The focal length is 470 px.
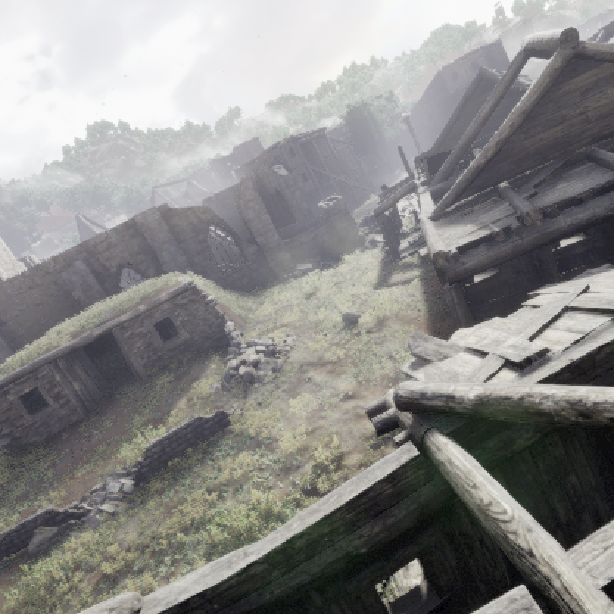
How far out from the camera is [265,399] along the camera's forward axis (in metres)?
14.6

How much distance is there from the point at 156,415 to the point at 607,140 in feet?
52.9

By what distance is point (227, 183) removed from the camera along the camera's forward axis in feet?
219

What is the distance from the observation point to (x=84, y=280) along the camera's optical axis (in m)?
25.8

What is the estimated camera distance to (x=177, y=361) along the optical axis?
63.3 feet

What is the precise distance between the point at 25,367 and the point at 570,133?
19.6 meters

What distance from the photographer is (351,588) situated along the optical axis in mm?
5948

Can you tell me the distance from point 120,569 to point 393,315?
34.9 feet

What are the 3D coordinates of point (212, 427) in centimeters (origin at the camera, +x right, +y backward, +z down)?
(-285, -1459, 369)

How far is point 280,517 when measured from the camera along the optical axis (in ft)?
35.4

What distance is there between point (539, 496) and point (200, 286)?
16.4 metres

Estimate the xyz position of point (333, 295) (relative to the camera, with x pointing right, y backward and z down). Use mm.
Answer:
(1241, -21420, -540)

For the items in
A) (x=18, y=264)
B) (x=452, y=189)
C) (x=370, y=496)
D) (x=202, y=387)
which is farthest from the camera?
(x=18, y=264)

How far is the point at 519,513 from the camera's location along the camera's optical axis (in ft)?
13.7

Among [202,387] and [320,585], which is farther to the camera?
[202,387]

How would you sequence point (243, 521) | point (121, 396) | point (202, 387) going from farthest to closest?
point (121, 396) → point (202, 387) → point (243, 521)

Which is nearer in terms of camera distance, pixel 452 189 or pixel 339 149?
pixel 452 189

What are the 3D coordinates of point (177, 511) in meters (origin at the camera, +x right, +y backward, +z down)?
(-3.37, -12.58, 5.37)

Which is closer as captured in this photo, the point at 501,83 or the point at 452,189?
the point at 452,189

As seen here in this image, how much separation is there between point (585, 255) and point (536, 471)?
27.5ft

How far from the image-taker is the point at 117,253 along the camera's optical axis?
26316 mm

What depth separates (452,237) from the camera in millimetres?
11568

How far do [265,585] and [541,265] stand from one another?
1049cm
